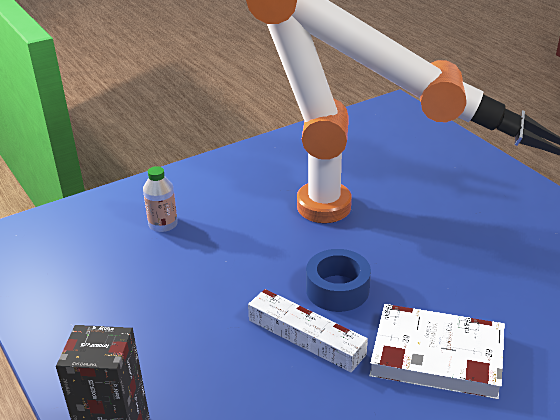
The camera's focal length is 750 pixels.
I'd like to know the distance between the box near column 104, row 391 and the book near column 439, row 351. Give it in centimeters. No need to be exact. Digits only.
51
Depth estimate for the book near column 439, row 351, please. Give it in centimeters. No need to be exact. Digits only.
117
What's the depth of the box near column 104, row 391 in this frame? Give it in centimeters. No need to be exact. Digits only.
98
